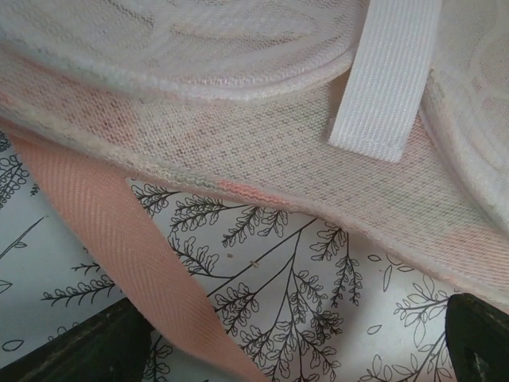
Question: which direction should the robot hand go, and how much, to face the pink strap at pixel [83, 186] straight on
Answer: 2.3 in to the left, 1.3 in up.

Question: Tool tip moves 0.57 in along its heading. Still short of the laundry bag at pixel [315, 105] afterwards? Yes or no?
Answer: Yes.

Question: I need to line up with the laundry bag. How far sideways?
Answer: 0.2 in to the right.

